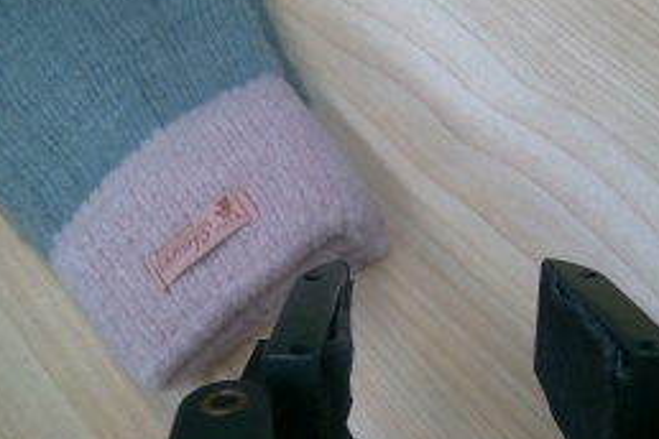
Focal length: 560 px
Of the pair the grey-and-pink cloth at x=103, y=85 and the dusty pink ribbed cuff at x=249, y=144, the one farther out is the grey-and-pink cloth.
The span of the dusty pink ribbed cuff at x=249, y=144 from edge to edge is seventy-eight millimetres.
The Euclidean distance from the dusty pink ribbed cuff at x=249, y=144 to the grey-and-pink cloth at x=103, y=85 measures sixty-nine millimetres.
